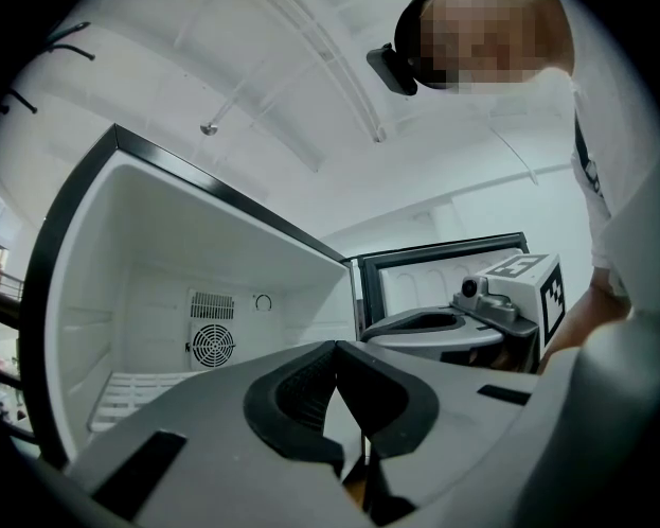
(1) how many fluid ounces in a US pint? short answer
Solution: 16 fluid ounces
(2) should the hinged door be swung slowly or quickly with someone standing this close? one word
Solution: Slowly
(3) Distance from camera: which is greater, the spot at pixel column 256, row 226 or the round fan grille seen at column 212, row 341?
Solution: round fan grille seen at column 212, row 341
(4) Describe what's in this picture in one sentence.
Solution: A fisheye wrist-camera view shows gripper jaws in front of an open, white-lined mini-fridge-like box, with a person in white at the right next to a second gripper carrying a camera and a marker-covered cube.
(5) Can you tell me whether the spot at pixel column 227, row 275 or the spot at pixel column 397, row 207 is closer to the camera?
Solution: spot at pixel column 227, row 275
(6) Taking depth into account, what's the distance between the round fan grille seen at column 212, row 341 and the spot at pixel column 227, row 275, in cm? Digits only.
Solution: 13.7
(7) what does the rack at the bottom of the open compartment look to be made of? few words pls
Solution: White plastic, or coated wire
